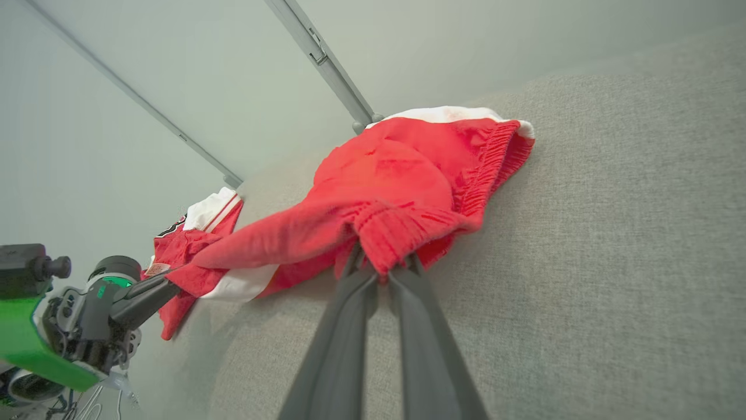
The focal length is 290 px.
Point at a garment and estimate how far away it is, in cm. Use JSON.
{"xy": [439, 150], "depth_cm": 20.0}
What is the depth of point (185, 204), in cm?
117.6
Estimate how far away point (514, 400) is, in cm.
12.4
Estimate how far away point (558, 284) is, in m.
0.143
